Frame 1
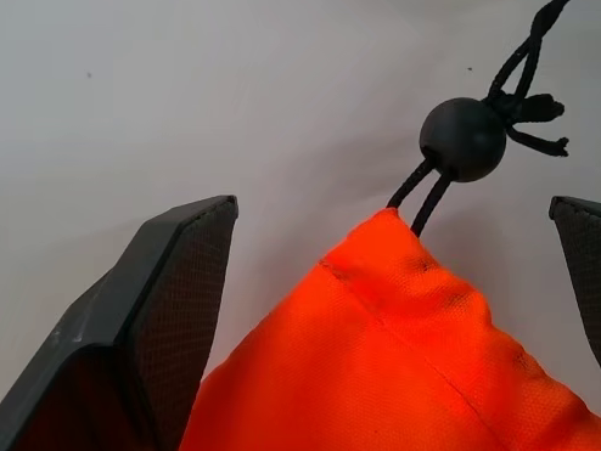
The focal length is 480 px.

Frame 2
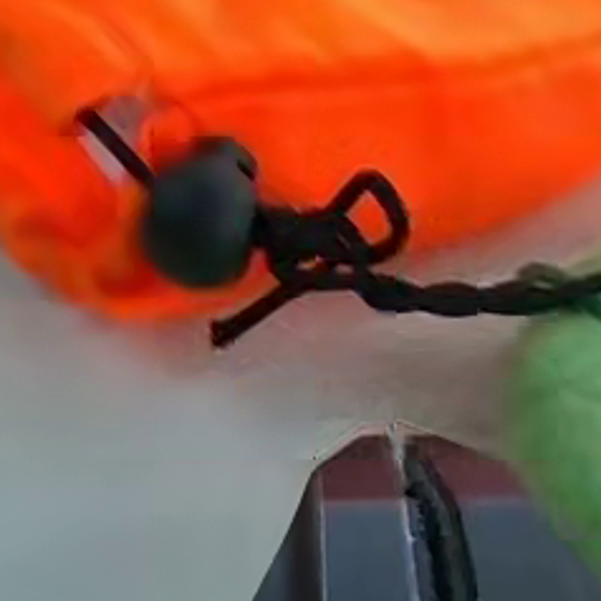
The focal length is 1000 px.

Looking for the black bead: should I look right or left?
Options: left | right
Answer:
left
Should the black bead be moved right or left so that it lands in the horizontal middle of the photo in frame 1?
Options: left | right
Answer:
left
